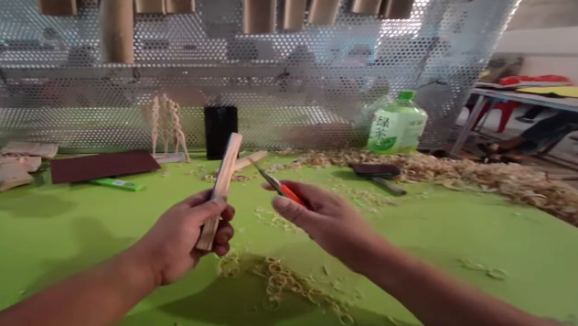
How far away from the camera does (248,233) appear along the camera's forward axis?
43.7 centimetres

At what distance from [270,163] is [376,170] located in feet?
0.711

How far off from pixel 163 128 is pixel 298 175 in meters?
0.345

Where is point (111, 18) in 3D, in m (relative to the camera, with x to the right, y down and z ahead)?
(-0.320, -0.358, 0.455)

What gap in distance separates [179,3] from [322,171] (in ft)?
1.782

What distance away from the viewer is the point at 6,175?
17.87 inches

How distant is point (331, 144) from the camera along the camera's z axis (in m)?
0.866

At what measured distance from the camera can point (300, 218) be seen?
0.305 meters

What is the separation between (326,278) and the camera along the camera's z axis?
0.380 meters

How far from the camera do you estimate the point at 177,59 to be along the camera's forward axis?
4358 millimetres

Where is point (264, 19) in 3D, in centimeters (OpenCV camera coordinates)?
(-4.7, -38.5, 58.1)

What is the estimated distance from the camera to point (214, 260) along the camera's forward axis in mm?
376

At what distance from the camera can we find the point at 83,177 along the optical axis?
0.528 metres

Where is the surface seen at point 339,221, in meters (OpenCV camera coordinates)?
(0.044, 0.072, 0.303)

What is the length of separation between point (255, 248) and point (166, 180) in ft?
0.908

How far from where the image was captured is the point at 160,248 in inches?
10.11
